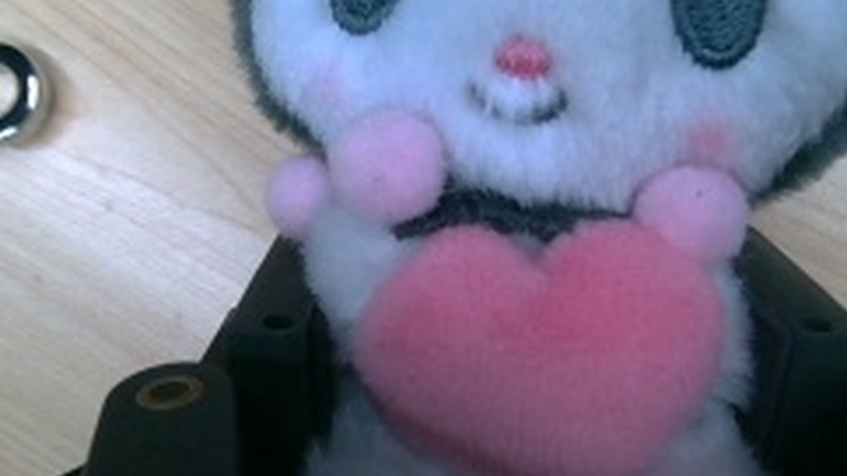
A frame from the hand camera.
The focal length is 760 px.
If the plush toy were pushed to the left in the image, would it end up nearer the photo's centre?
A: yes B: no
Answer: A
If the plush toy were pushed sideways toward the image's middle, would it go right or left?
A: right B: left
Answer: B
